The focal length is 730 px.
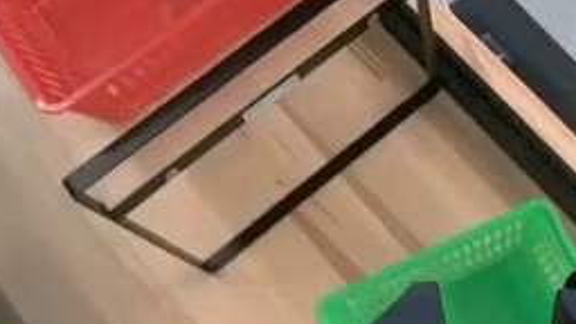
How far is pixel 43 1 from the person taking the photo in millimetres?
420

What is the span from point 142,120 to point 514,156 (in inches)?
10.19

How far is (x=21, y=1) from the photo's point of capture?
0.410 m

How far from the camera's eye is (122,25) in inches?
16.16

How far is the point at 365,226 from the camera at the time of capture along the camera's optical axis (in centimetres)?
50.0

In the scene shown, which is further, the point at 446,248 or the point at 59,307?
the point at 59,307

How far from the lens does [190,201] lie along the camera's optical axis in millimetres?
533

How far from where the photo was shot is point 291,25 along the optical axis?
353mm

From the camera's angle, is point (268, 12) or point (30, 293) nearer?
point (268, 12)

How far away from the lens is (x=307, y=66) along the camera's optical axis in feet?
1.267

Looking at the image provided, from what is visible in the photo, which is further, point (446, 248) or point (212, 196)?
point (212, 196)

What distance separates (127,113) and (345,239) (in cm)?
18.4

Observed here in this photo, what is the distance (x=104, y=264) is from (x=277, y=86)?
0.217 m

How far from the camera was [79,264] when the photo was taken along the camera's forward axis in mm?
534

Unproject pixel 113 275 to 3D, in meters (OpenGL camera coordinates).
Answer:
(-0.115, -0.078, -0.525)

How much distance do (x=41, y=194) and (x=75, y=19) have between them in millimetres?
184

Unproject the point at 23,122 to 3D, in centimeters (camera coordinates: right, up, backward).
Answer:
(-18.9, 2.8, -58.2)
